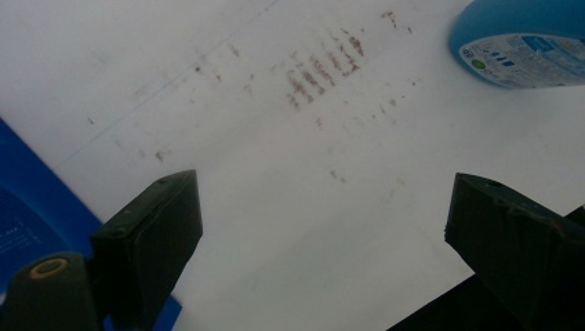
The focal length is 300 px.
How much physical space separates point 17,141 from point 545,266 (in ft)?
1.029

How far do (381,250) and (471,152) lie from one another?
11.7 centimetres

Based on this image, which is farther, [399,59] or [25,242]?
[399,59]

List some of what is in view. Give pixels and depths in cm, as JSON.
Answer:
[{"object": "bottle", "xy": [520, 42], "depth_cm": 17.8}]

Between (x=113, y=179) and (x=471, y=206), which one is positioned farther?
(x=113, y=179)

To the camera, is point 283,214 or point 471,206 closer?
point 471,206

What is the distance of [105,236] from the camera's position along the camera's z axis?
0.197 feet

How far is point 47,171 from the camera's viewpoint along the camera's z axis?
0.234m

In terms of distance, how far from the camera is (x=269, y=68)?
0.772 feet

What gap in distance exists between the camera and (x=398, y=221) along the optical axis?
26.8 cm

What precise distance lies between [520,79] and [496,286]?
0.203m

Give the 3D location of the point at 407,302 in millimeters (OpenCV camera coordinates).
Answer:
(110, 131, 285)

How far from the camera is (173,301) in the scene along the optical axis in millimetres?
264

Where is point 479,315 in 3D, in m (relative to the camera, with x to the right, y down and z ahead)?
(0.244, 0.195, 0.388)

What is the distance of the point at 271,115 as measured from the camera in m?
0.242

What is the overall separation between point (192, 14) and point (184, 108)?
0.231 ft

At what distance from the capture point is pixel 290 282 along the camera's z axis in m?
0.272

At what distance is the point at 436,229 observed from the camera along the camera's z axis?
0.272m
